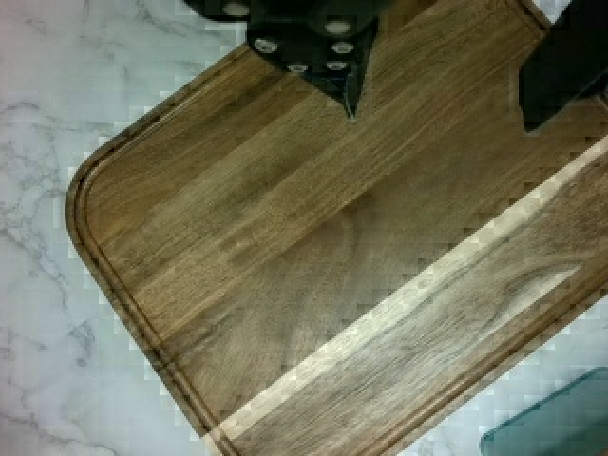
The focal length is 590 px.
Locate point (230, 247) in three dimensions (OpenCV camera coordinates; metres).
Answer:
(-0.055, 0.015, 0.446)

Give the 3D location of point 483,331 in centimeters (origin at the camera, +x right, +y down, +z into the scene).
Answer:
(13.0, 7.5, 42.3)

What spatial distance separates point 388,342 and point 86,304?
232 mm

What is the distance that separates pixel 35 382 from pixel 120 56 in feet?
0.868

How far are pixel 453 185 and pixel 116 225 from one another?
0.258 metres

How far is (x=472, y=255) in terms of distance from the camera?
42.8cm

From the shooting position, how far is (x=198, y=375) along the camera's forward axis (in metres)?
0.434

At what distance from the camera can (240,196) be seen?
45.1cm

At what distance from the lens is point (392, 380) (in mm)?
423

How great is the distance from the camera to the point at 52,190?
47.4 centimetres

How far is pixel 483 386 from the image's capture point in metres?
0.421

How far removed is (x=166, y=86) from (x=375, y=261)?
218mm

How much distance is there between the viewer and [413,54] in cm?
45.2

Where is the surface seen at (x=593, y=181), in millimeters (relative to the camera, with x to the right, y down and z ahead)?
(215, -34, 427)

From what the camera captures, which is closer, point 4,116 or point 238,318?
point 238,318

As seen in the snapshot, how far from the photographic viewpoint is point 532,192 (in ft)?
1.410

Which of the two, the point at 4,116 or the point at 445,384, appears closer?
the point at 445,384

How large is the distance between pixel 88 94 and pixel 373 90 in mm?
230

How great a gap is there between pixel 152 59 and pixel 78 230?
0.488 feet

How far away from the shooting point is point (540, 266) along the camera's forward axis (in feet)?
1.391

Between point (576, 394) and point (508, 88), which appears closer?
point (576, 394)
